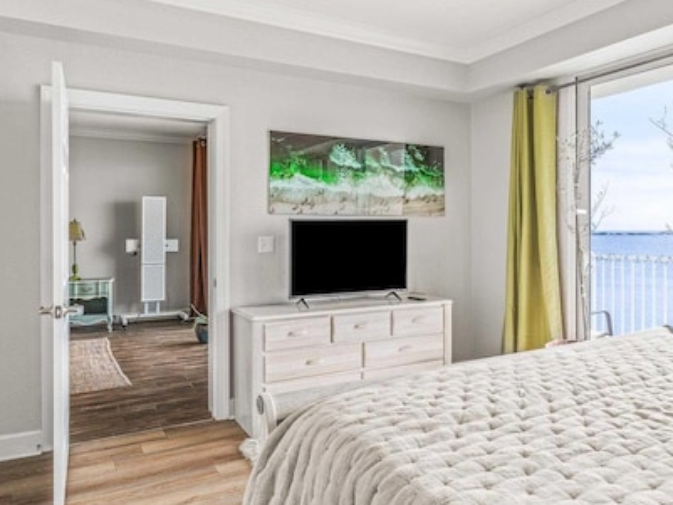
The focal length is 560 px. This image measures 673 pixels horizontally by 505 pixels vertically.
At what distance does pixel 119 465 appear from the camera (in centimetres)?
314

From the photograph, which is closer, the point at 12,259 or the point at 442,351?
the point at 12,259

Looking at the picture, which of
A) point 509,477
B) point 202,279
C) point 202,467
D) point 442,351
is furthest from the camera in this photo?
point 202,279

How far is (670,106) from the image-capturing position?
3433 millimetres

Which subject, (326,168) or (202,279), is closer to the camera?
(326,168)

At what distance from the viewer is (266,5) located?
3.59 metres

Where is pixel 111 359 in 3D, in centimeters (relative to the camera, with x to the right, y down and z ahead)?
(-217, 105, 563)

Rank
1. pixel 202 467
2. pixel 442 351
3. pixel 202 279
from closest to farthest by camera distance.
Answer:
pixel 202 467 < pixel 442 351 < pixel 202 279

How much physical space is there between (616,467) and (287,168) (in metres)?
3.34

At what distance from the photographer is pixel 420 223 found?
4661 mm

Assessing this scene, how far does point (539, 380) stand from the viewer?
1.65 metres

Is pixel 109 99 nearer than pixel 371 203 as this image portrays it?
Yes

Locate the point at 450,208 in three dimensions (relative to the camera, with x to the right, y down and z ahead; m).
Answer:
(1.00, -0.38, 4.79)

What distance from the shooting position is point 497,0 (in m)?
3.44

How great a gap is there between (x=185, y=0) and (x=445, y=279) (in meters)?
2.88

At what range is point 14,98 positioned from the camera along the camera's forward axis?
11.0ft

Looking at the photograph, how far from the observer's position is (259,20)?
143 inches

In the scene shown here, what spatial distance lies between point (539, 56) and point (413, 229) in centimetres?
163

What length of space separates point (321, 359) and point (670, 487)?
9.21 feet

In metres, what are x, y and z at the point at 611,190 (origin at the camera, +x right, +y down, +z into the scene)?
(1.96, -0.44, 3.83)

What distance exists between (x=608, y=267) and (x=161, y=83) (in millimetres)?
3381

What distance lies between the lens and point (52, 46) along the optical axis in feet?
11.2

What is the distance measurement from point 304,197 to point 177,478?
2.08 metres
